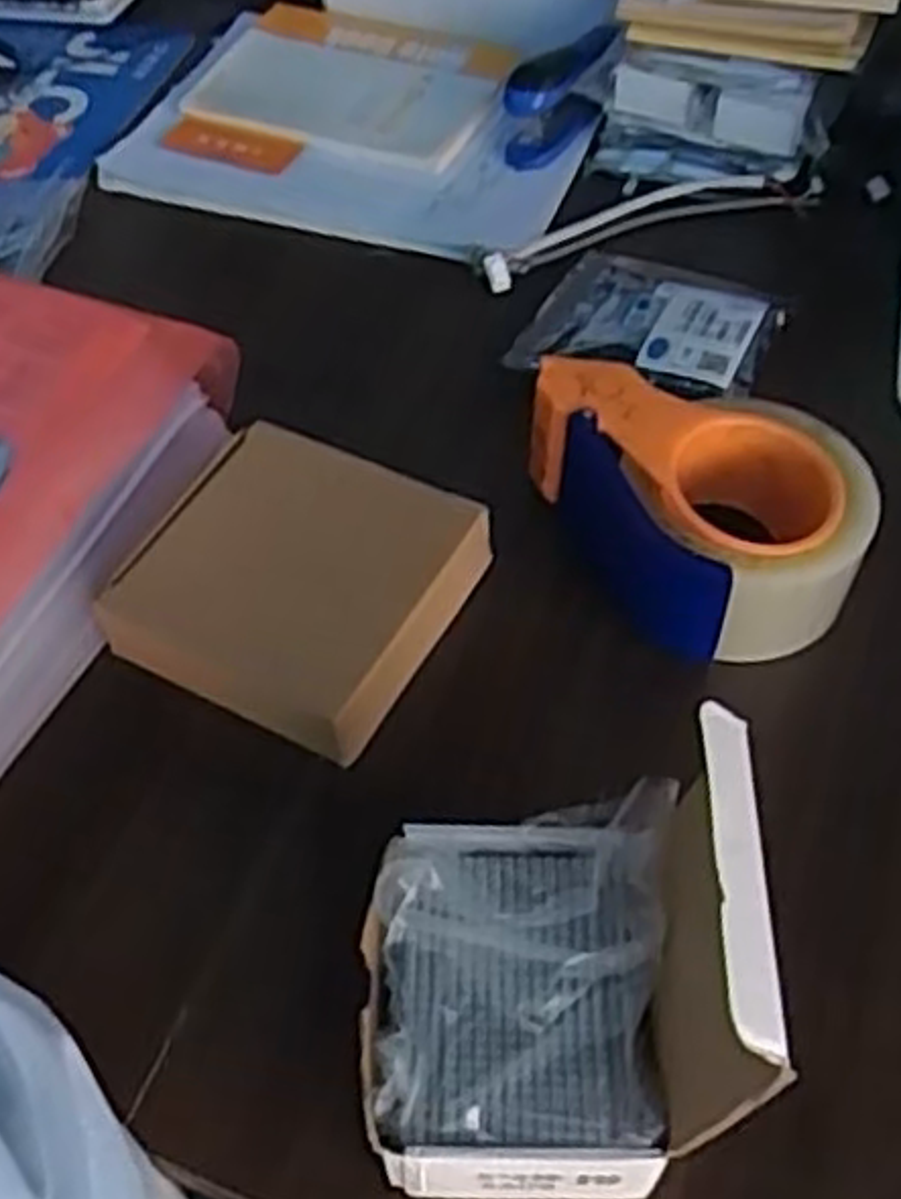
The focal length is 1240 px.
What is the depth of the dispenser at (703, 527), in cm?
57.8
